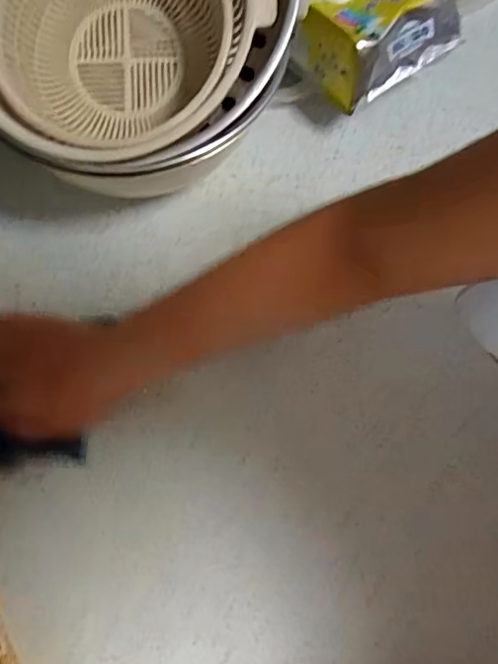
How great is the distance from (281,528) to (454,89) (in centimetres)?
46.3

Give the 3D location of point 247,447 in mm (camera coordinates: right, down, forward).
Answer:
(-1, 91, 467)

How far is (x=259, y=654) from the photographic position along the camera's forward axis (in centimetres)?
43.4

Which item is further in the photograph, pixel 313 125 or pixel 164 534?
pixel 313 125

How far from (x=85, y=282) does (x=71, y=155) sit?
0.464ft

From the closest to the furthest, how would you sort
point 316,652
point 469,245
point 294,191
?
point 469,245
point 316,652
point 294,191

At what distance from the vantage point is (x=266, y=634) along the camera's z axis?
1.433ft

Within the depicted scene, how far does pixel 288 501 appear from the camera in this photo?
46.2cm

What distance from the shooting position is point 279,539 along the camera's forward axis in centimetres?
45.5

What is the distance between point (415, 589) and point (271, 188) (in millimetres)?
360

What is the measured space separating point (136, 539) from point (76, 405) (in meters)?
0.113

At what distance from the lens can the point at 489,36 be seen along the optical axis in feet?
2.033

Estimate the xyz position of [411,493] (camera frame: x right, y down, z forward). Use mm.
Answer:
(126, 125, 461)

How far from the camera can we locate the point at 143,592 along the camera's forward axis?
443mm

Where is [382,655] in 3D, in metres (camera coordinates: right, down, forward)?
(0.098, 0.236, 0.437)

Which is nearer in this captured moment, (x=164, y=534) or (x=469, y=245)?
(x=469, y=245)

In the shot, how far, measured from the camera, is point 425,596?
446 millimetres

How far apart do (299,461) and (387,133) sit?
0.328 metres

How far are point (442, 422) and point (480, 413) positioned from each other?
34mm

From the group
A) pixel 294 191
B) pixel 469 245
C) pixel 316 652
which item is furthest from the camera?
pixel 294 191

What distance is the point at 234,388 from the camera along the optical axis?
0.473 meters

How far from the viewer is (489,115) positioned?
0.586 m

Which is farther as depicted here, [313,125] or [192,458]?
[313,125]
